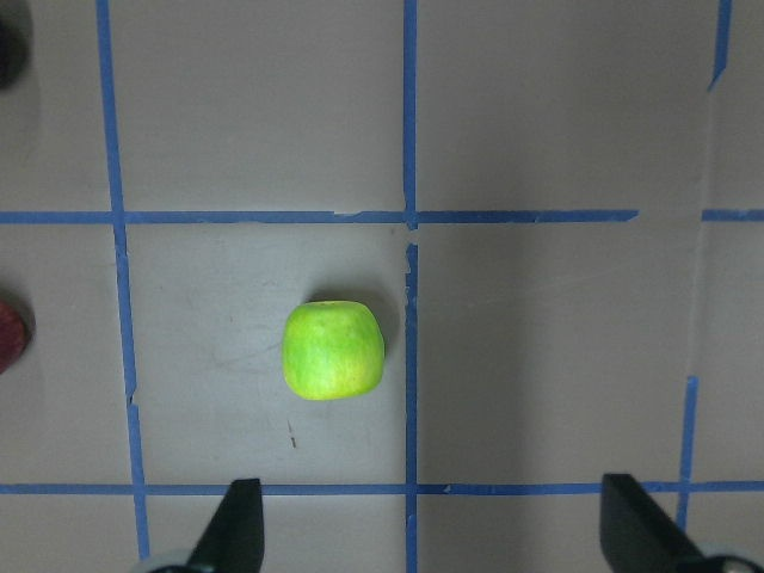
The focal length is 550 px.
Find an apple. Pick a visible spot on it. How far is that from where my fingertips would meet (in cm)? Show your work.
Where the fingertips would meet: pixel (428, 487), depth ≈ 16.0 cm
Apple: pixel (332, 346), depth ≈ 40.2 cm
Ahead = object depth - fingertip depth = 40.2 - 16.0 = 24.2 cm
Right of the fingertips ≈ -5.1 cm
Down from the fingertips ≈ -1.5 cm
Distance = √(ahead² + right² + down²) = √(24.2² + (-5.1)² + (-1.5)²) = 24.8 cm
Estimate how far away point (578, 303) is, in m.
0.462
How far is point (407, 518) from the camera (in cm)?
49.5
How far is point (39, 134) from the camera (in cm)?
44.0
